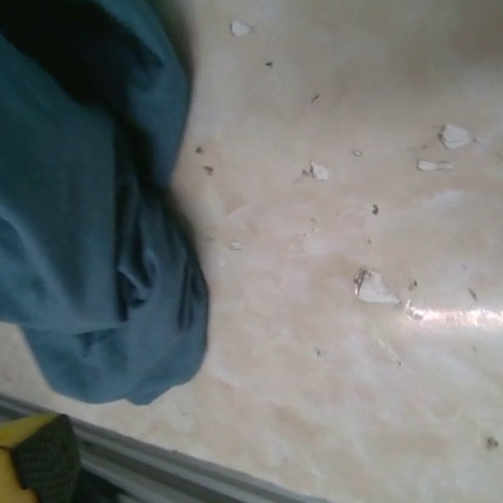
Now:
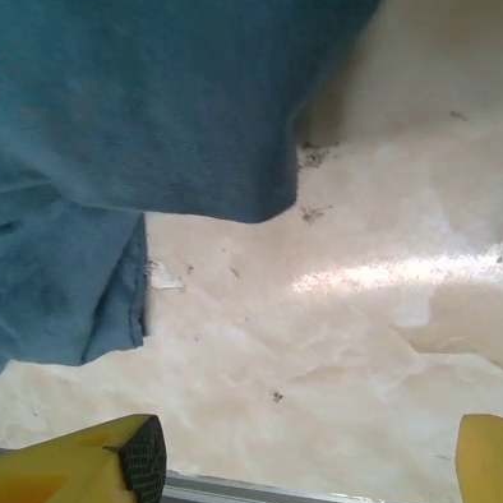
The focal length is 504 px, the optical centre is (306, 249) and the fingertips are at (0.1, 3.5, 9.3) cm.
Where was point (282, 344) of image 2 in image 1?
out of view
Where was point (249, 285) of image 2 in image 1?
[491, 310]
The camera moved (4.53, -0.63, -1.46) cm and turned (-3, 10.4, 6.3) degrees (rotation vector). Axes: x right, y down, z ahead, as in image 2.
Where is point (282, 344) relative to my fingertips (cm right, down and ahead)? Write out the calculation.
Same point in image 1: out of view, so can't triangulate
Depth by eye ≈ 17.1 cm
Right of the camera = (x − centre x) × depth ÷ focal length = (282 − 306) × 17.1 ÷ 504 = -0.8 cm
Down from the camera = (y − centre y) × depth ÷ focal length = (344 − 249) × 17.1 ÷ 504 = 3.2 cm
From the fingertips = (right, down, depth) − fingertips = (-0.8, 3.2, 17.1) − (0.1, 3.5, 9.3) = (-0.9, -0.3, 7.8) cm
Between the fingers? no
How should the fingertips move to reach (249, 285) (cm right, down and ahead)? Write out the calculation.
Same point in image 1: (491, 310)
Lens distortion: small
Without the rotation = (491, 310) rotated by (3, -10.4, -6.3) degrees = (396, 266)
Parallax in x = 396 − 249 = 147 px
Pixels from centre = 396 − 306 = 90 px
Depth = (focal length × move right − pixels from centre × move ahead) ÷ parallax = (504 × 4.53 − 90 × (-1.46)) ÷ 147 = (2283.12 − (-131.4)) ÷ 147 = 2414.52 ÷ 147 = 16.4 cm
Right of the camera = (x − centre x) × depth ÷ focal length = (249 − 306) × 16.4 ÷ 504 = -1.9 cm
Down from the camera = (y − centre y) × depth ÷ focal length = (285 − 249) × 16.4 ÷ 504 = 1.2 cm
From the fingertips = (right, down, depth) − fingertips = (-1.9, 1.2, 16.4) − (0.1, 3.5, 9.3) = (-2.0, -2.3, 7.1) cm
Between the fingers? no
